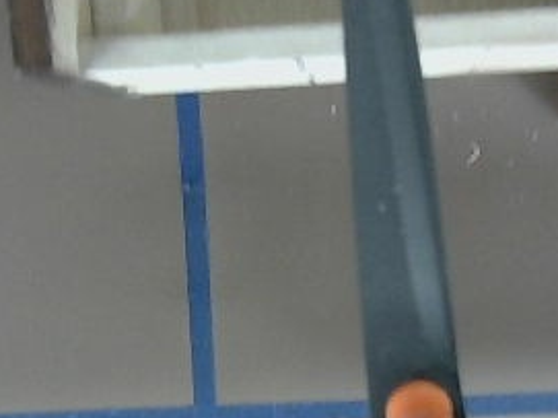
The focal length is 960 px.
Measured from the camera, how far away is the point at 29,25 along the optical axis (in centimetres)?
24.0

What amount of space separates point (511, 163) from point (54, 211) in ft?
0.641

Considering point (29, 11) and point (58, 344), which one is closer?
point (29, 11)

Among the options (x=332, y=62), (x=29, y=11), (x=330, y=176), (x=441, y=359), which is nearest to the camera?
(x=441, y=359)

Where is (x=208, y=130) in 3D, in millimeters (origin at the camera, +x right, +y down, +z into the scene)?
(-29, -32, 413)

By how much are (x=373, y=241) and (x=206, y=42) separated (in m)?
0.134

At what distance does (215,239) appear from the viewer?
41.6cm

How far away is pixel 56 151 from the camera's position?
1.362 feet

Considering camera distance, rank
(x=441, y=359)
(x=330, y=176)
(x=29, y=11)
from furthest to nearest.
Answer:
1. (x=330, y=176)
2. (x=29, y=11)
3. (x=441, y=359)

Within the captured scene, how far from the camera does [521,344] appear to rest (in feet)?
1.366

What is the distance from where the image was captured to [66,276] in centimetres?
41.9

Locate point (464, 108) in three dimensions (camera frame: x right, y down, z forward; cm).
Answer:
(7.9, -4.3, 41.0)

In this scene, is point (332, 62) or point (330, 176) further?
point (330, 176)

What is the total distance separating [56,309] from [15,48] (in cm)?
19.8

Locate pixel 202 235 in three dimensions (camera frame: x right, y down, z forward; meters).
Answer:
(-0.032, 0.012, 0.416)

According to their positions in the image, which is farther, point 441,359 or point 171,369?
point 171,369

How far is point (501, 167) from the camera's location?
411mm

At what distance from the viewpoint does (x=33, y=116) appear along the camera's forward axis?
1.360 feet

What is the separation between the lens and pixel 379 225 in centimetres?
13.8

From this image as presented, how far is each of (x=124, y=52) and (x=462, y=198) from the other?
7.82 inches

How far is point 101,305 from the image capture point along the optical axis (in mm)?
419

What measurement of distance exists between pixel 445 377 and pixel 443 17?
154 mm

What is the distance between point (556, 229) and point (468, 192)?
43 mm
